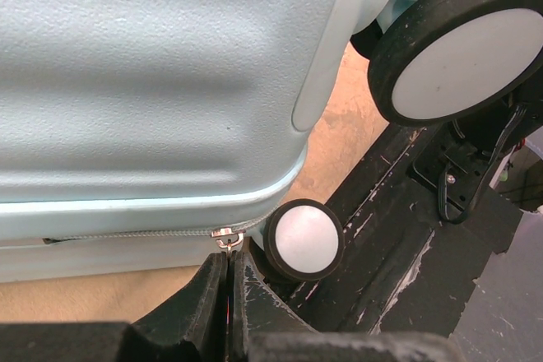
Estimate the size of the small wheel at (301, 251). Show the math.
Real span ≈ 5.5 cm
Endpoints: (301, 199), (301, 280)
Apparent span = 280 − 199 = 81 px
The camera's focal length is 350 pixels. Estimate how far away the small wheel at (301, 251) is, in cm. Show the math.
Depth = focal length × real span ÷ apparent span = 350 × 5.5 ÷ 81 = 23.8 cm
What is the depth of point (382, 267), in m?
0.28
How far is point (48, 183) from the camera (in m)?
0.12
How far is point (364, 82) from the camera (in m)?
0.39
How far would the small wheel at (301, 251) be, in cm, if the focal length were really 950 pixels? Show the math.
Depth = focal length × real span ÷ apparent span = 950 × 5.5 ÷ 81 = 64.5 cm
